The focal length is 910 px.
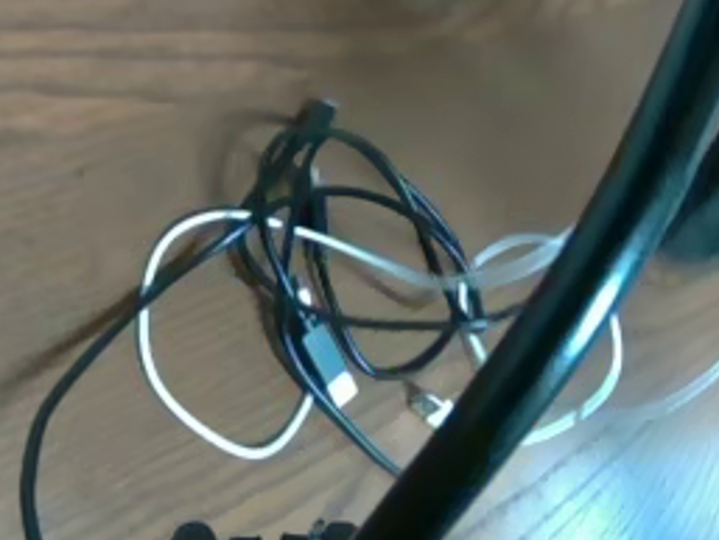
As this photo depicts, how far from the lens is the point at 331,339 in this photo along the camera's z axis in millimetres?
415

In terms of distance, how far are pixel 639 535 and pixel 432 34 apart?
32.4 centimetres

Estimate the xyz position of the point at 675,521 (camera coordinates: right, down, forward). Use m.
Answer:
(0.197, 0.158, 0.596)

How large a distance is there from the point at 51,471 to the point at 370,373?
169 millimetres

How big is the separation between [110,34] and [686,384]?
0.472 meters

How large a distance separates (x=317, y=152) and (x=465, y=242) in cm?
11.4

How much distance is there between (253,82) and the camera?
42.9 cm

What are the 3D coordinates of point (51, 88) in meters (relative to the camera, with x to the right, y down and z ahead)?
(-0.121, -0.071, 0.346)

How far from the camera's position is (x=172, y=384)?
1.149ft

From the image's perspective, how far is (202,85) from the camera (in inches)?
15.96

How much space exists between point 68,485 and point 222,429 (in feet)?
0.235

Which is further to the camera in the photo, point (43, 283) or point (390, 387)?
point (390, 387)

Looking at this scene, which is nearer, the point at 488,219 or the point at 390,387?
the point at 390,387

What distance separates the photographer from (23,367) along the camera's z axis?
0.308 meters

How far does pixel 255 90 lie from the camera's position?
16.88 inches

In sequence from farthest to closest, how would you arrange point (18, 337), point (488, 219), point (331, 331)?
point (488, 219), point (331, 331), point (18, 337)

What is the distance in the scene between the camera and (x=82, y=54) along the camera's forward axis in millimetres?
362

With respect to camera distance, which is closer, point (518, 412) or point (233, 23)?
point (518, 412)

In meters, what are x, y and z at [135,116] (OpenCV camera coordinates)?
(-0.094, -0.064, 0.373)

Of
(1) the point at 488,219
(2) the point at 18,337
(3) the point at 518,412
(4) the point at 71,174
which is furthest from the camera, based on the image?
(1) the point at 488,219

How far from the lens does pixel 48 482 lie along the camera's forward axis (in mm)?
303

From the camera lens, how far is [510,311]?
0.526m

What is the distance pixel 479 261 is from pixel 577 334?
454 millimetres
